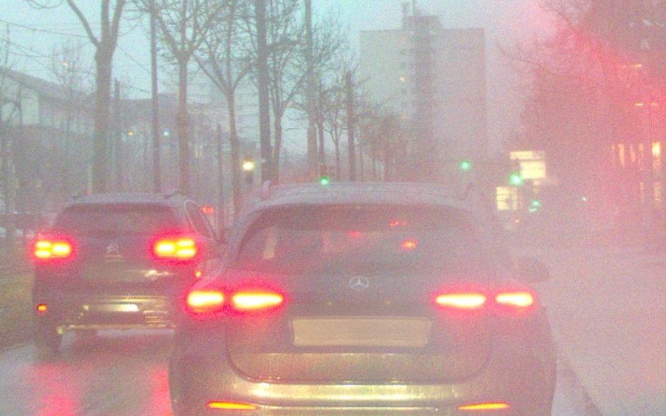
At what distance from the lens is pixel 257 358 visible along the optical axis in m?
11.5

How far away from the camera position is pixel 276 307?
11.5m

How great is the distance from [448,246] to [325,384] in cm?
84

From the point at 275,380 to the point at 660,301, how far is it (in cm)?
177

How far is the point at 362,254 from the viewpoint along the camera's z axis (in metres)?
11.4

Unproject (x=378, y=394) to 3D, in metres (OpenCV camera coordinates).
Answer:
(0.20, 0.83, 11.34)

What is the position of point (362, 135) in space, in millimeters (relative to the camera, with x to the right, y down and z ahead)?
(133, -324, 11416)

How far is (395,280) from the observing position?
11.4 meters

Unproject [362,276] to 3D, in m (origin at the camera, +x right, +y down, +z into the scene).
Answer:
(0.13, 0.31, 11.42)

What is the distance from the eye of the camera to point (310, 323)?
37.6 feet

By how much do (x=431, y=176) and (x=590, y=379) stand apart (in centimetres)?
116

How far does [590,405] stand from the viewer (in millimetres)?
11365

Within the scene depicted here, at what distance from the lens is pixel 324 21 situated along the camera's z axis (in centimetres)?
1144

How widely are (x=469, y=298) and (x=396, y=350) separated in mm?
404

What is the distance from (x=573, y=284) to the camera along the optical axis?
448 inches

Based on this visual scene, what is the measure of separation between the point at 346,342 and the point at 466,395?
1.94ft

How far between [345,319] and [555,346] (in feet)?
3.13

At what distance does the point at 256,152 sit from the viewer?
11432 mm
